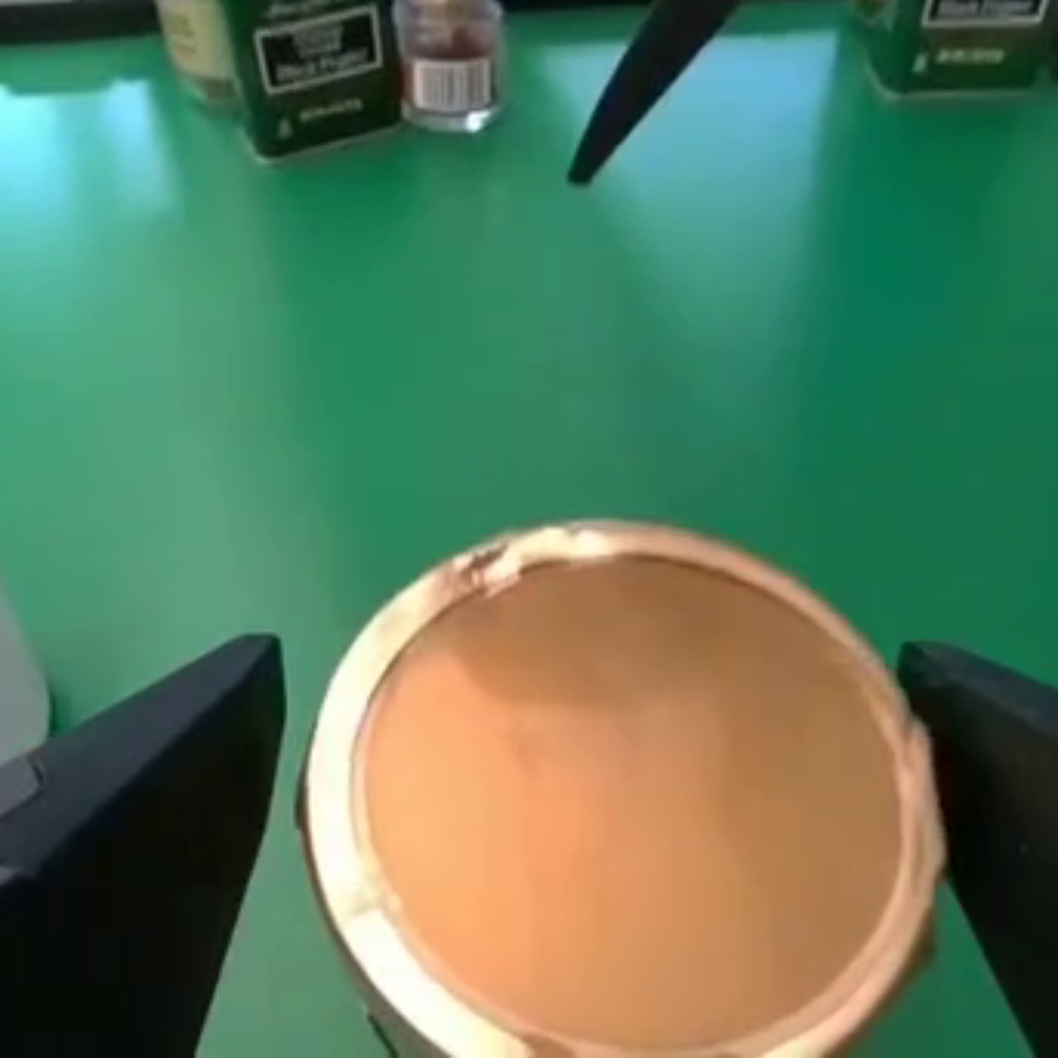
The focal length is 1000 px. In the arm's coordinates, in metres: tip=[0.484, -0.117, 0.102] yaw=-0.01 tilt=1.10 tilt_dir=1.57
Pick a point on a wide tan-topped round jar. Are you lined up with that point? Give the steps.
Wide tan-topped round jar: pixel (621, 806)
Where the gripper would land if lowered straight down: (566, 687)
Error right in the picture ≈ 0.003 m
Error up in the picture ≈ -0.019 m
Picture right, in the arm's axes = (cos(yaw), sin(yaw)) = (cos(-0.01), sin(-0.01)) = (1.000, -0.010)
Picture up, in the arm's axes = (-sin(yaw), cos(yaw)) = (0.010, 1.000)
Move = error right × picture right + error up × picture up = 0.003 × (1.000, -0.010) + (-0.019) × (0.010, 1.000) = (0.003, -0.019) m
Goal = tip + move = (0.484, -0.117) + (0.003, -0.019) = (0.487, -0.136) m
Distance to move = √(0.003² + (-0.019)²) = 0.019 m
Lined up (within 0.02 m)? 0.019 < 0.02, so yes
